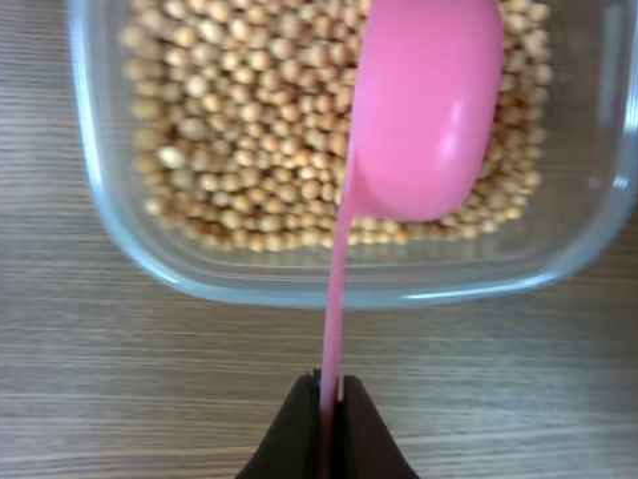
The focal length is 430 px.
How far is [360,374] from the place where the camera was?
21.4 centimetres

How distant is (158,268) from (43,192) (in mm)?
100

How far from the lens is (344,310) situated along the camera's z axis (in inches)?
8.13

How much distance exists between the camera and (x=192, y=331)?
0.663ft

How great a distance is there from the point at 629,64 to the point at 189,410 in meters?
0.22

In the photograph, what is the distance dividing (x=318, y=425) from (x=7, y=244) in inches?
7.02

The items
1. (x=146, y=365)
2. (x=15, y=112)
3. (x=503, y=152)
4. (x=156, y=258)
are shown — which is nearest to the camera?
(x=156, y=258)

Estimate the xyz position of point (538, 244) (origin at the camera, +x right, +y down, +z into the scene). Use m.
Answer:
(0.072, 0.001, 0.139)

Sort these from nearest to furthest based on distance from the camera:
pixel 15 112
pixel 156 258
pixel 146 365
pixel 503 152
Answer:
pixel 156 258
pixel 503 152
pixel 15 112
pixel 146 365

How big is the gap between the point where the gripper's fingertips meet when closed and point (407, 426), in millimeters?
148

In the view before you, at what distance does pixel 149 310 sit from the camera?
0.20 m

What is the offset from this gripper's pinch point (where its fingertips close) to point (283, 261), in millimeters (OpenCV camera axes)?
(-13, -28, 41)

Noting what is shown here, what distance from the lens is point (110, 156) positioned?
0.381ft

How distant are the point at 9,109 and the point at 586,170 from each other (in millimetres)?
219

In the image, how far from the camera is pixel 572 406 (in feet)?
0.75

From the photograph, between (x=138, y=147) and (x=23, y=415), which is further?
(x=23, y=415)

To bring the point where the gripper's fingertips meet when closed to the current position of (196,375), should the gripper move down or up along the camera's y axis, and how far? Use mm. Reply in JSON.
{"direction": "down", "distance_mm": 30}

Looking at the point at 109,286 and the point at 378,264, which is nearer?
the point at 378,264

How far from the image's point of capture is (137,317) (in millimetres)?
199

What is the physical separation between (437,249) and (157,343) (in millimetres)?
136

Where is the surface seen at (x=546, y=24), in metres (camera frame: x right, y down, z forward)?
(0.080, -0.075, 0.147)

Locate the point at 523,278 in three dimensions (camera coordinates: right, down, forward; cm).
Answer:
(6.5, 1.2, 13.5)

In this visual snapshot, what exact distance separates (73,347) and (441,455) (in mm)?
192

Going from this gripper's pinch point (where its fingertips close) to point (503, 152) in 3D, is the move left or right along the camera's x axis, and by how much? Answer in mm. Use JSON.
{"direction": "right", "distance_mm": 66}

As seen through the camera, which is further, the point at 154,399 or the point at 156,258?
the point at 154,399

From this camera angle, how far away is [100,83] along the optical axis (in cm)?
11.3

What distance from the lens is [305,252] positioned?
0.14 metres
